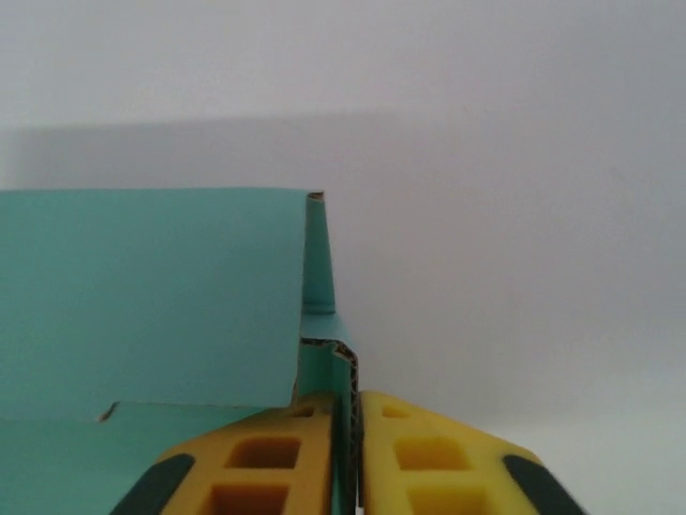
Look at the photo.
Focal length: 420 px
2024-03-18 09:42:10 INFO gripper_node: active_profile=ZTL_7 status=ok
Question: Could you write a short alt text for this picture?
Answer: Yellow gripper fingers pinch the edge of a teal cardboard box against a plain pale background.

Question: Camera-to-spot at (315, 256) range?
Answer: Roughly 12.1 cm from the viewpoint.

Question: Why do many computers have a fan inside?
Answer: The fan moves air over hot parts to keep them from overheating.

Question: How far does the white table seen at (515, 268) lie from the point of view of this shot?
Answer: 12.9 cm or so.

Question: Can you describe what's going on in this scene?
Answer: Two yellow gripper fingers with rectangular openings come in from the bottom and close around a thin wall of a teal cardboard box. The box has folded flaps and exposed brown corrugated edges, and it fills much of the left side. The rest of the view is a plain, pale surface with soft shadows.

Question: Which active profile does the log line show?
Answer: The log line shows the active profile as ZTL_7.

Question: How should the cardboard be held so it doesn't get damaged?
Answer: Gently, without crushing the edge.

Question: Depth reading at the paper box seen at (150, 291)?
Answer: Maybe 7.9 cm.

